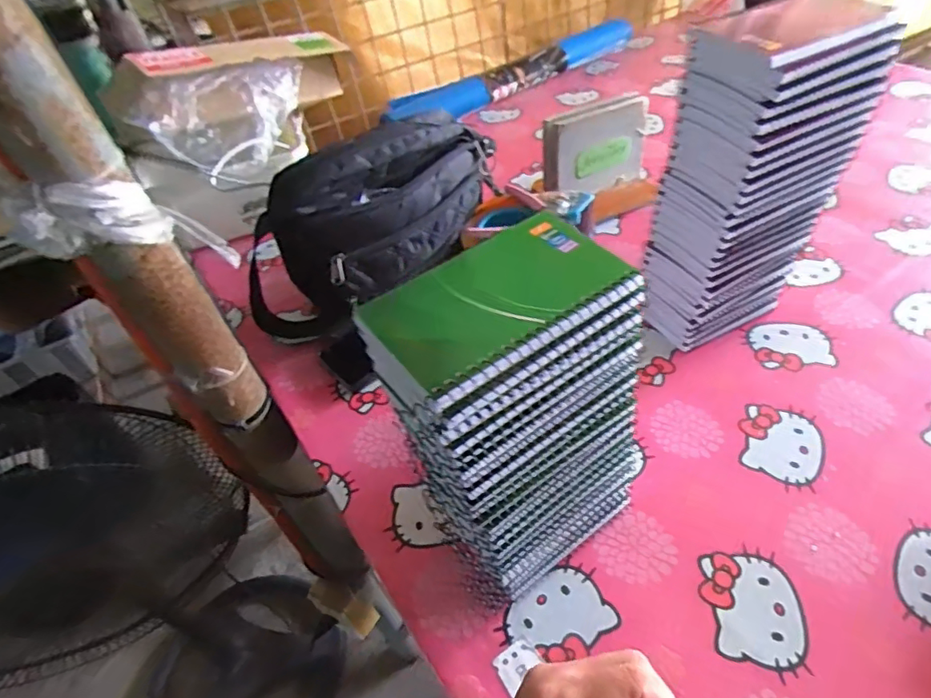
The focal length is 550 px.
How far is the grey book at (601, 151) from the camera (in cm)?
75.7
